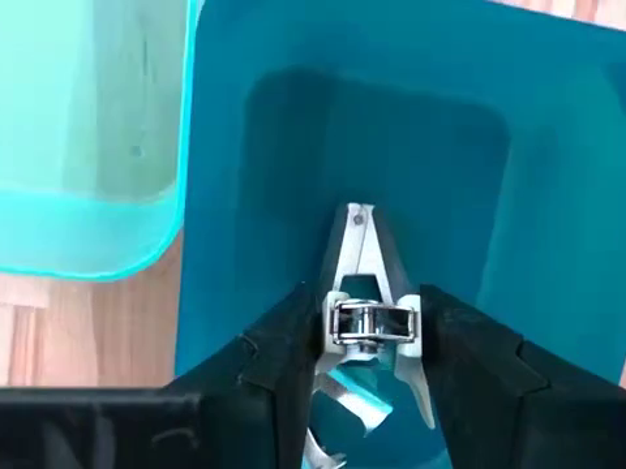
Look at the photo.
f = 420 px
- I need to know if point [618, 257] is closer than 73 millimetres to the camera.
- No.
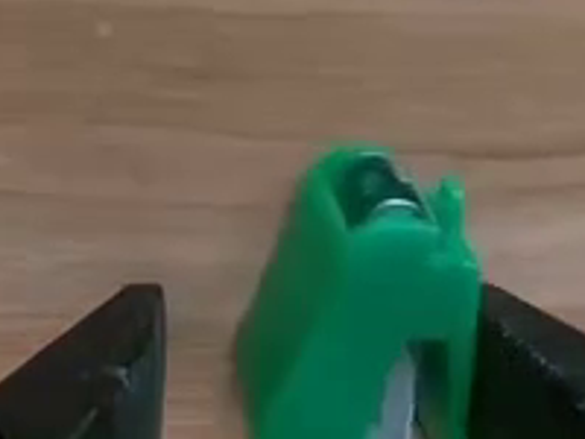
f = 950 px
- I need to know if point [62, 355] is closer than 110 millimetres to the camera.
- Yes.
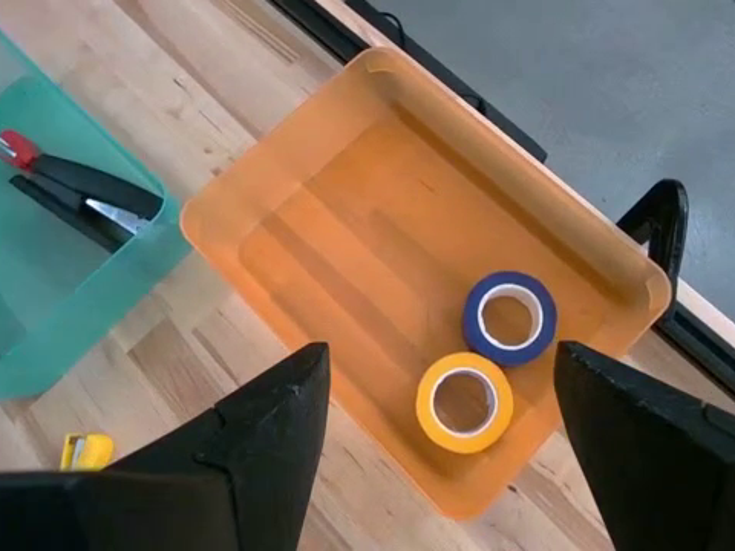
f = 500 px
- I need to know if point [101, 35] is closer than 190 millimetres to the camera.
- No.
